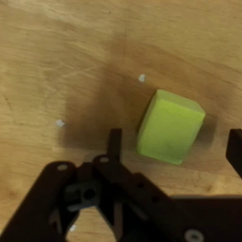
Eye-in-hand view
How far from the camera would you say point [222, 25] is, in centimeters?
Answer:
around 14.1 cm
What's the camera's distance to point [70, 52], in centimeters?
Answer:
around 14.3 cm
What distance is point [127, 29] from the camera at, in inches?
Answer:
around 5.5 in
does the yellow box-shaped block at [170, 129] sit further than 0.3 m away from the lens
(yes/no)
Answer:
no
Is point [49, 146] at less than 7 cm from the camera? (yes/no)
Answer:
no
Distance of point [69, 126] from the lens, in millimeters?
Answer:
around 160 mm
